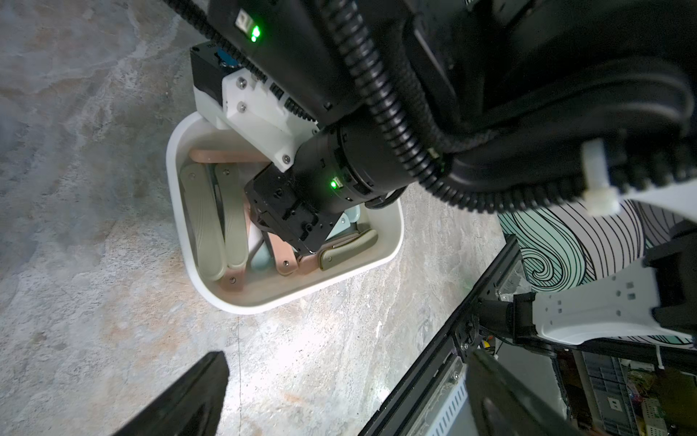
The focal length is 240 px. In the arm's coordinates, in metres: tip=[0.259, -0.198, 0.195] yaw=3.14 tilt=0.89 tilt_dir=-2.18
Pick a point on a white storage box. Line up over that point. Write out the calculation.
White storage box: pixel (262, 282)
Where the gripper would land: (236, 313)
Error right in the picture ≈ 0.021 m
Error up in the picture ≈ 0.028 m
Picture right, in the arm's axes = (cos(yaw), sin(yaw)) = (cos(3.14), sin(3.14)) = (-1.000, 0.002)
Picture up, in the arm's axes = (-sin(yaw), cos(yaw)) = (-0.002, -1.000)
Move = error right × picture right + error up × picture up = 0.021 × (-1.000, 0.002) + 0.028 × (-0.002, -1.000) = (-0.021, -0.028) m
New position = tip + move = (0.259, -0.198) + (-0.021, -0.028) = (0.238, -0.226) m
Length of the move = √((-0.021)² + (-0.028)²) = 0.035 m
Lined up already (within 0.02 m)? 0.035 ≥ 0.02, so no
